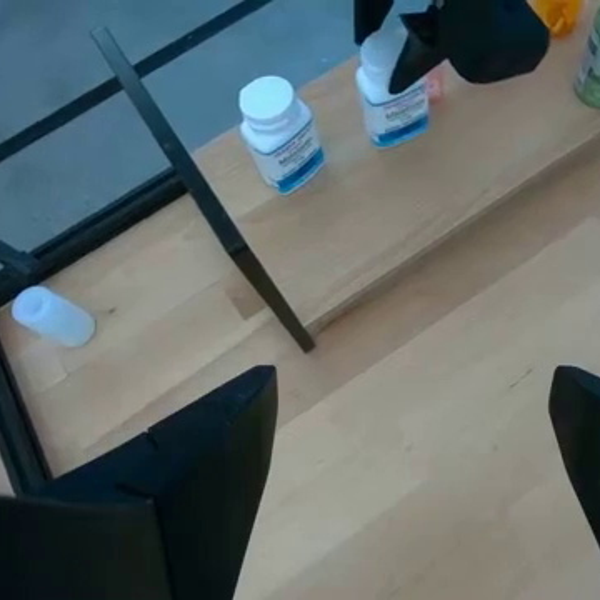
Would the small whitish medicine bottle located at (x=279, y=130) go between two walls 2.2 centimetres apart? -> No
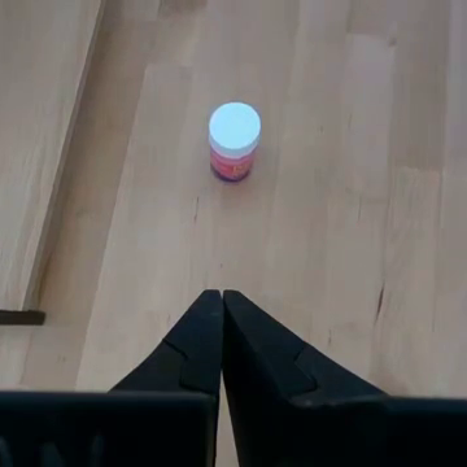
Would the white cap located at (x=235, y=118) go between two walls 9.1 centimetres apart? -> Yes
